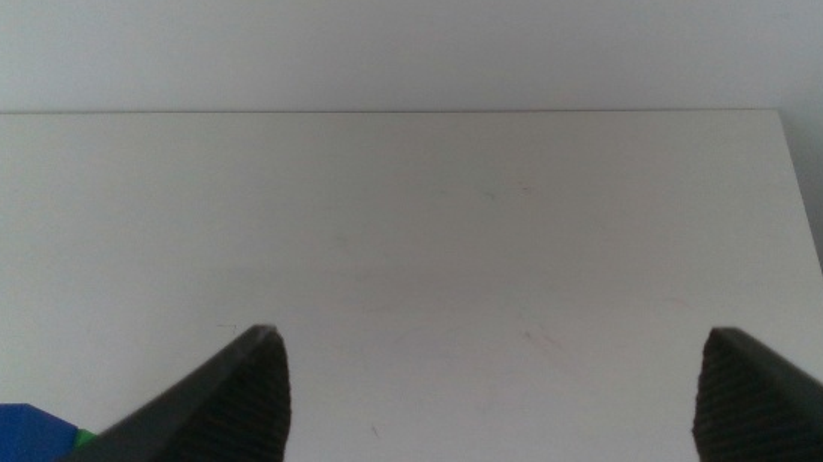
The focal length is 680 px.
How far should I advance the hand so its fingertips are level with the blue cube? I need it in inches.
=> 7.8 in.
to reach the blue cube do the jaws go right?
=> No.
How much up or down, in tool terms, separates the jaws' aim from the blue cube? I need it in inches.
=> 7.1 in down.
